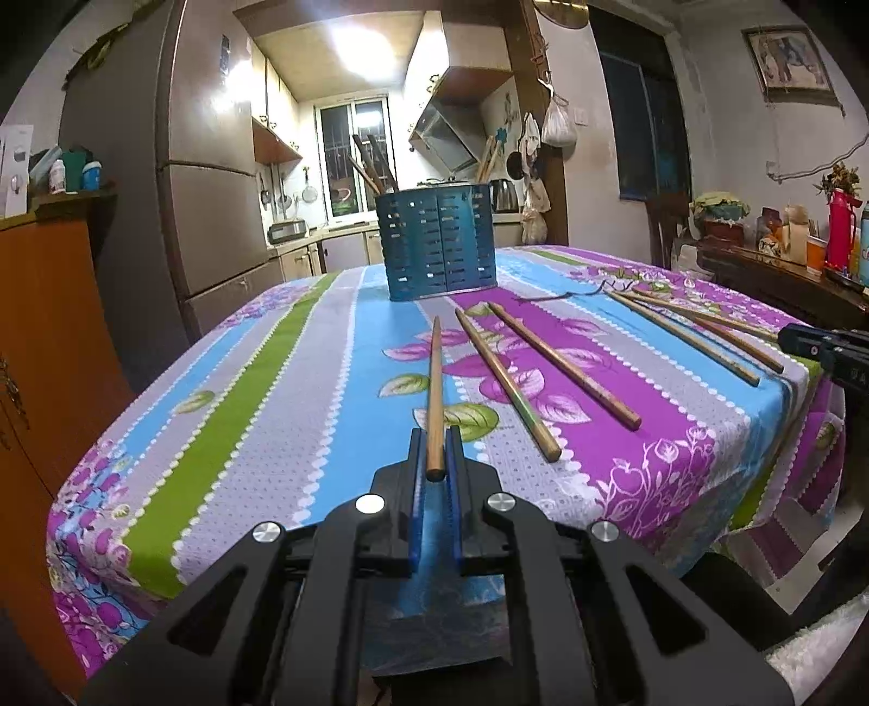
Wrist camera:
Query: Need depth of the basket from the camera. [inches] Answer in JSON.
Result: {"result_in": 15.5}
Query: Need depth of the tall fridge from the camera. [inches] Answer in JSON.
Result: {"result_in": 23.8}
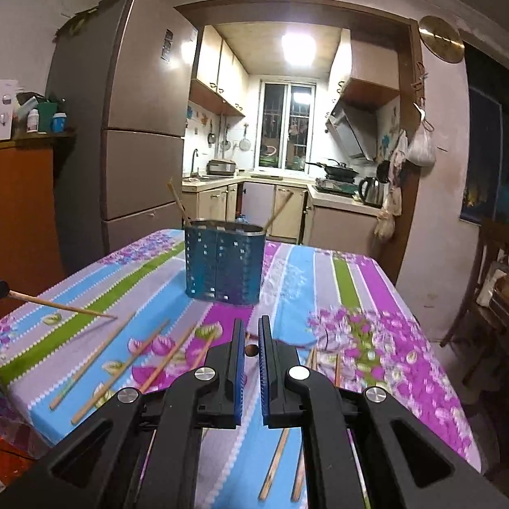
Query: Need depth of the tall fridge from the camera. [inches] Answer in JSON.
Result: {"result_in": 25.5}
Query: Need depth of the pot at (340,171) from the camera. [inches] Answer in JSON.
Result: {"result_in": 81.3}
